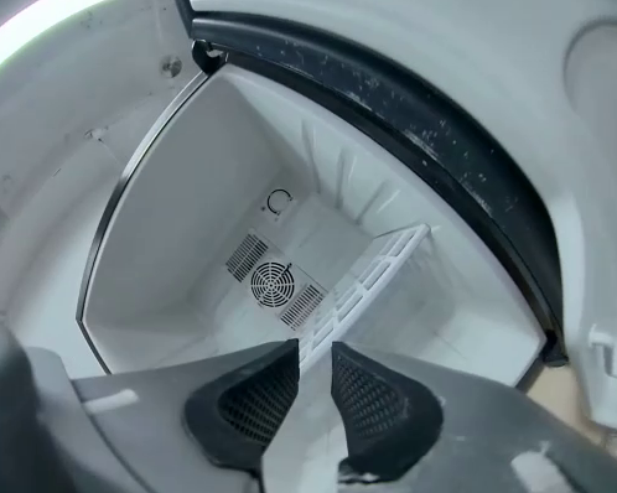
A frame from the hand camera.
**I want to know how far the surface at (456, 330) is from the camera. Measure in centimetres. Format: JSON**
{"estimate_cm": 20.6}

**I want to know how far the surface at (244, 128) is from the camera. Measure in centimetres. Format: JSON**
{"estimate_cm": 20.2}

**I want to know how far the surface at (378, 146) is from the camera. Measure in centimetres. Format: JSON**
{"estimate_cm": 11.2}

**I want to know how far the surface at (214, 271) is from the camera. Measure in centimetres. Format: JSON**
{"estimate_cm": 34.5}

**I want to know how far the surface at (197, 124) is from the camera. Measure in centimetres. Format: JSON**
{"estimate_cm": 15.6}

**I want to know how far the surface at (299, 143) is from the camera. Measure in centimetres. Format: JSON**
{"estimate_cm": 17.7}

